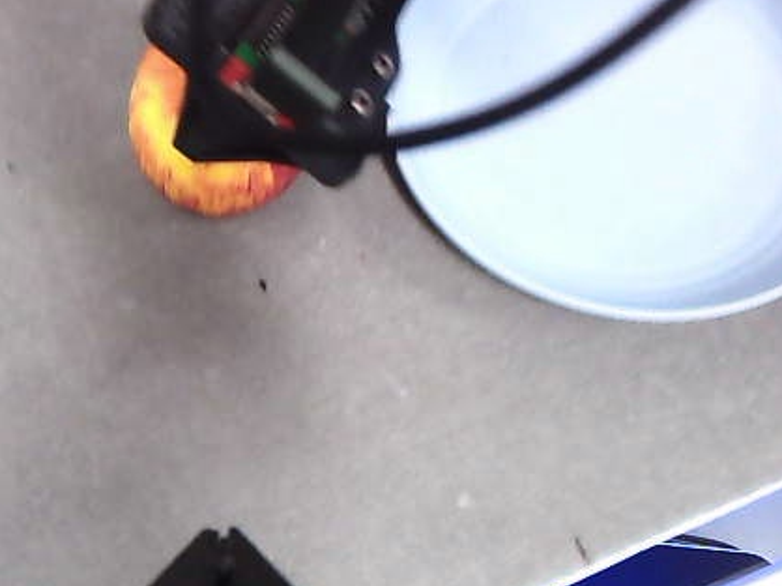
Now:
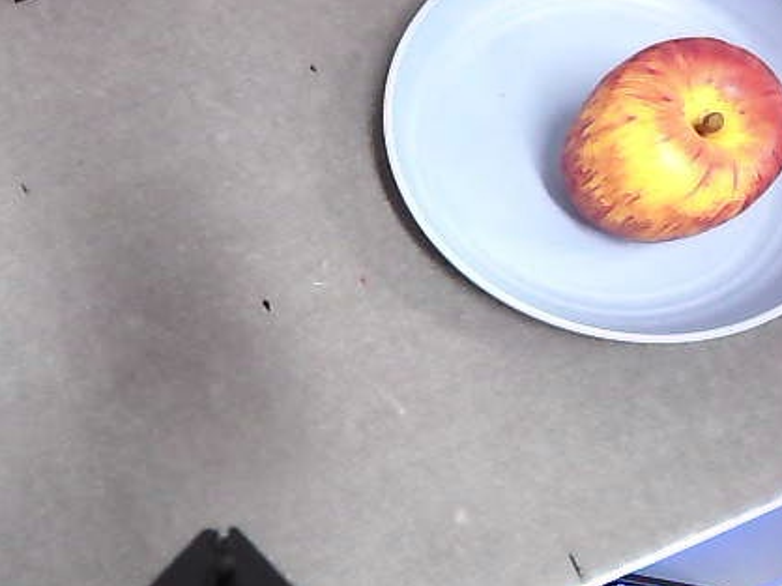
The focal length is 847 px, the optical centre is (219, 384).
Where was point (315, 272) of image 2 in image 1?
[312, 250]
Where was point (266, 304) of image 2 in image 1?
[263, 284]
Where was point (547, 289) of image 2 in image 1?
[551, 264]
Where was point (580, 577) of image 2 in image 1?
[585, 561]
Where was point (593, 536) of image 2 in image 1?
[599, 519]
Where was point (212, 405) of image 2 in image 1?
[208, 390]
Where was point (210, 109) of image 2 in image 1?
hidden
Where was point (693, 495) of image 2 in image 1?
[700, 475]
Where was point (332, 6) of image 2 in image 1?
out of view
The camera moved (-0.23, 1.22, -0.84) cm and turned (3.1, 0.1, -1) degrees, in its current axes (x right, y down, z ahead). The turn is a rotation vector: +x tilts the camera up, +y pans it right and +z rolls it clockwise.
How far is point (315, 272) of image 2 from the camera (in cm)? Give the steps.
Same point in image 1: (312, 250)
Lens distortion: small
With the camera's turn undone = (312, 250) rotated by (-3.1, -0.1, 1) degrees = (312, 298)
Disparity in y = 298 − 272 = 26 px
Pixels from centre = 298 − 384 = -86 px
Depth = (focal length × move down − pixels from centre × move ahead) / disparity = (847 × 1.22 − (-86) × (-0.84)) / 26 = (1033.34 − 72.24) / 26 = 961.1 / 26 = 37.0 cm
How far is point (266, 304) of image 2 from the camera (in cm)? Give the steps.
Same point in image 1: (263, 284)
Lens distortion: small
With the camera's turn undone = (263, 284) rotated by (-3.1, -0.1, 1) degrees = (263, 331)
Disparity in y = 331 − 304 = 27 px
Pixels from centre = 331 − 384 = -53 px
Depth = (focal length × move down − pixels from centre × move ahead) / disparity = (847 × 1.22 − (-53) × (-0.84)) / 27 = (1033.34 − 44.52) / 27 = 988.82 / 27 = 36.6 cm
